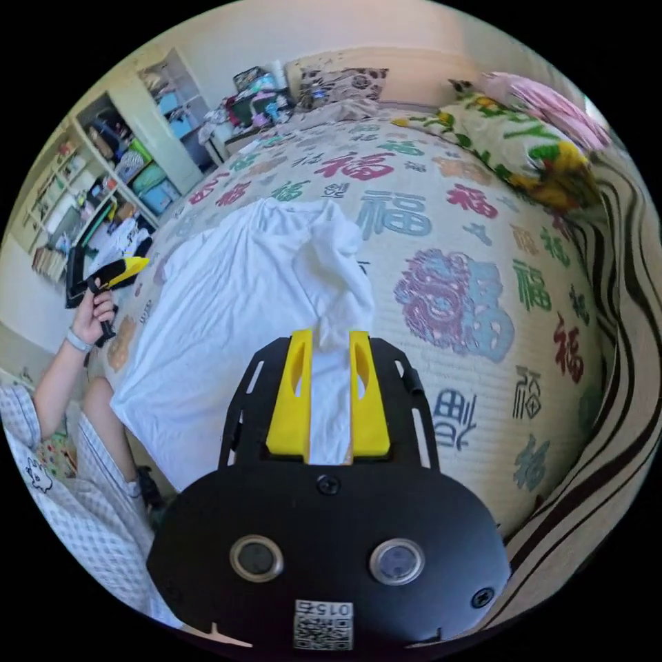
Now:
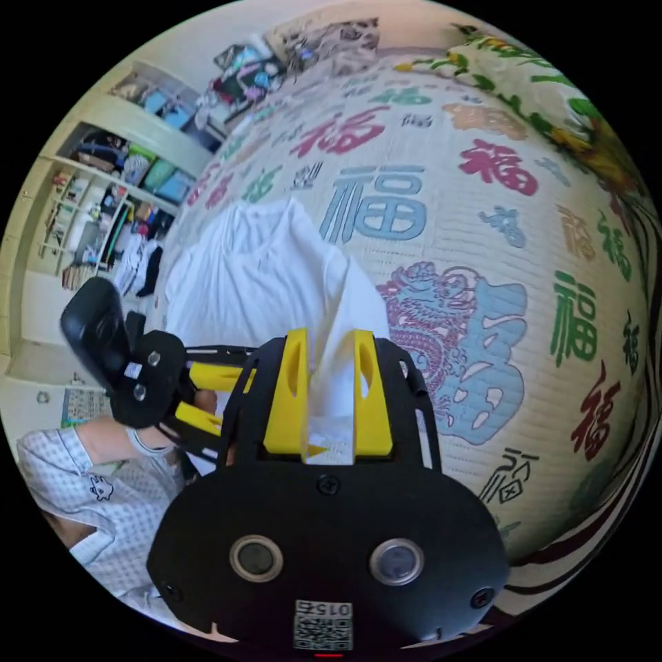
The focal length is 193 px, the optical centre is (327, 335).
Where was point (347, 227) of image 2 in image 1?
[378, 225]
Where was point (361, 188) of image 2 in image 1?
[384, 204]
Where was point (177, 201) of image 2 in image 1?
[158, 211]
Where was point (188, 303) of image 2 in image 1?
[195, 280]
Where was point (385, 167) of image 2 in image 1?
[398, 194]
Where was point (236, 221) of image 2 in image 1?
[266, 211]
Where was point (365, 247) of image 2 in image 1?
[393, 237]
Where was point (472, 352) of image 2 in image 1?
[475, 298]
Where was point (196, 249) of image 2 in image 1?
[214, 232]
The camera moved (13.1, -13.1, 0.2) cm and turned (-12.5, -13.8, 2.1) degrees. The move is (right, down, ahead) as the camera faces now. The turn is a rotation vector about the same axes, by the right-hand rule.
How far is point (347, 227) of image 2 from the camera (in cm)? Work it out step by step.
Match in image 1: (378, 225)
Lens distortion: too large to triangulate
Estimated depth ≈ 24.4 cm
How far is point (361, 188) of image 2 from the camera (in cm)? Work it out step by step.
Match in image 1: (384, 204)
Lens distortion: too large to triangulate
Estimated depth ≈ 24.2 cm
